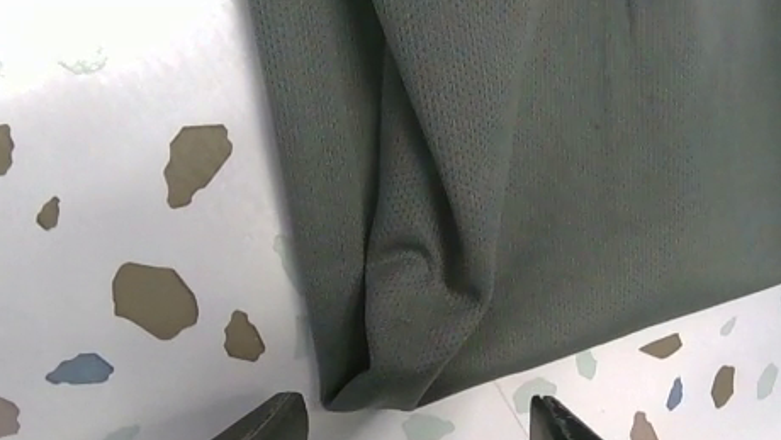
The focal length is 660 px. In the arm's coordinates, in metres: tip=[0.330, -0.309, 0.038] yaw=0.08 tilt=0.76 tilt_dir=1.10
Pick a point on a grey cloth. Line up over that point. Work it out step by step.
Grey cloth: at (583, 114)
Going straight down, the gripper lands at: (392, 387)
Error right in the picture ≈ 0.060 m
Error up in the picture ≈ 0.066 m
Picture right, in the arm's axes = (cos(yaw), sin(yaw)) = (cos(0.08), sin(0.08)) = (0.997, 0.080)
Picture up, in the arm's axes = (-sin(yaw), cos(yaw)) = (-0.080, 0.997)
Move = error right × picture right + error up × picture up = 0.060 × (0.997, 0.080) + 0.066 × (-0.080, 0.997) = (0.055, 0.071) m
Target = tip + move = (0.330, -0.309) + (0.055, 0.071) = (0.385, -0.238) m
Length of the move = √(0.055² + 0.071²) = 0.090 m
Lined up to begin with (within 0.02 m)? 0.090 ≥ 0.02, so no
